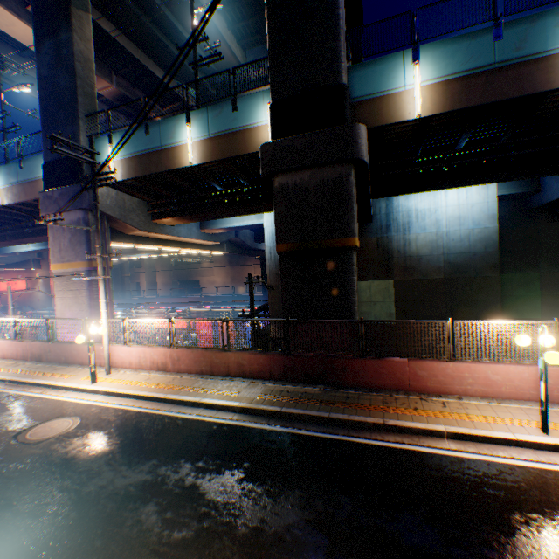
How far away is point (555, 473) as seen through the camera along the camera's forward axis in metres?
5.37

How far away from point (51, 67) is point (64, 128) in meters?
3.51

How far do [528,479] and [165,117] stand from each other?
4194cm

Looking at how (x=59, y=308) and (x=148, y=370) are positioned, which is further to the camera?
(x=59, y=308)

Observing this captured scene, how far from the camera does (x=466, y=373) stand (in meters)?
8.12

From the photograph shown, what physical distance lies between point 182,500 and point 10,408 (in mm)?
8638

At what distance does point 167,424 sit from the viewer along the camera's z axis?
26.2 feet

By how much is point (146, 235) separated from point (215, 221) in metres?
5.82

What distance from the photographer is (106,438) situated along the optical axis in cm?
745

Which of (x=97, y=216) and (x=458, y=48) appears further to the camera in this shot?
(x=97, y=216)

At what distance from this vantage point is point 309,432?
7172 mm

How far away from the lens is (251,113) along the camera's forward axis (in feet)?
40.8

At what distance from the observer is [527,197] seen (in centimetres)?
1759

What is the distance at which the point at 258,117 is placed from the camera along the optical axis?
12305 millimetres

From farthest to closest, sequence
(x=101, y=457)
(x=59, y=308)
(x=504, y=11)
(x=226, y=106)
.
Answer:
1. (x=59, y=308)
2. (x=226, y=106)
3. (x=504, y=11)
4. (x=101, y=457)

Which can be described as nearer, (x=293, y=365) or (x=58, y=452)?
(x=58, y=452)

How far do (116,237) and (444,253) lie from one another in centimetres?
2096

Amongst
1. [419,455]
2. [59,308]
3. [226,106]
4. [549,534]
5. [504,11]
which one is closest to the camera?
[549,534]

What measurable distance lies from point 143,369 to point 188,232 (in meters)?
12.8

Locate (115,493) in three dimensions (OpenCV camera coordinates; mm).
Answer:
(-3220, 4199, 5496)

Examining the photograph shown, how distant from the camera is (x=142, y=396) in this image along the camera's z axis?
31.6ft

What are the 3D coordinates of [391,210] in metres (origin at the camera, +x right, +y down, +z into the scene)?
(7.57, -4.69, 18.86)

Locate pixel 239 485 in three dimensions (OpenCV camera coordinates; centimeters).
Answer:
(-79, 406, 552)
